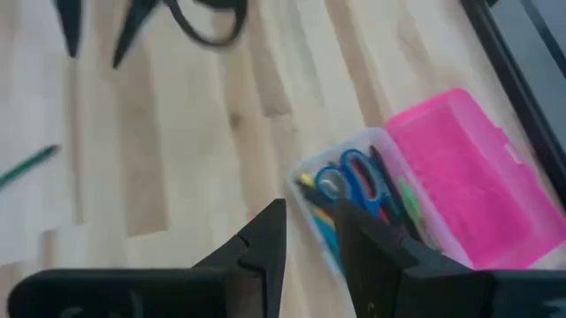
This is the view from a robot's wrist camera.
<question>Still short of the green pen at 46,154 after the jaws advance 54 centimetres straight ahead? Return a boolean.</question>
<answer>false</answer>
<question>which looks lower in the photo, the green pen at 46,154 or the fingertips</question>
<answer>the fingertips</answer>
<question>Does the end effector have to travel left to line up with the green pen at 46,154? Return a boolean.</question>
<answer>true</answer>
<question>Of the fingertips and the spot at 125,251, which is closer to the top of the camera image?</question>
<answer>the fingertips</answer>
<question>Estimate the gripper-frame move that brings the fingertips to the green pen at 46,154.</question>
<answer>left: 29.0 centimetres, down: 5.4 centimetres, forward: 21.9 centimetres</answer>
